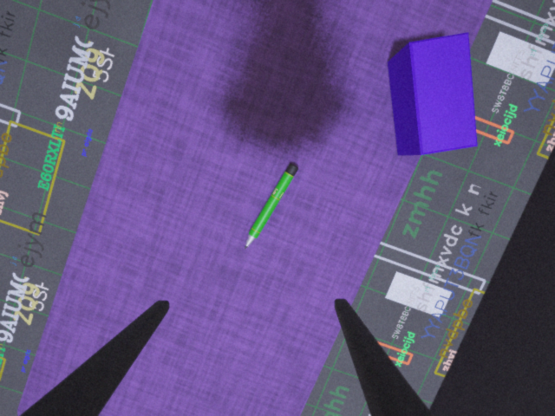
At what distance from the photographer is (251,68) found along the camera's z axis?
0.29 metres

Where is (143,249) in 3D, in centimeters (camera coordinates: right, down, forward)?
(-12.1, 3.7, 31.2)

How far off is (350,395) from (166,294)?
0.654ft

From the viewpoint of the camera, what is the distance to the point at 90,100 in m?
0.29

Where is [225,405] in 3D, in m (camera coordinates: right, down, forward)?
(-0.050, 0.189, 0.333)

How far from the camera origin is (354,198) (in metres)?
0.30

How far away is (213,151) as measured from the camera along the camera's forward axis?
11.76 inches

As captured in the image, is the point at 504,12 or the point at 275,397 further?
the point at 275,397

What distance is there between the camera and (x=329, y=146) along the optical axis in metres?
0.30

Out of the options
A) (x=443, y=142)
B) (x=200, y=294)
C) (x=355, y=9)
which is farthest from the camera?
(x=200, y=294)

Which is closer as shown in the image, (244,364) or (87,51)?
(87,51)

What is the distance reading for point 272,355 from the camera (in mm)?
325

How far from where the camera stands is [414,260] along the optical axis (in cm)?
31.2

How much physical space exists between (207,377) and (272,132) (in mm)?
236

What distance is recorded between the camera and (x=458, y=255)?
31.1 cm

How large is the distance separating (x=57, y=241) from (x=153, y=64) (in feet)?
0.59

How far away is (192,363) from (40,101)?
26.9cm
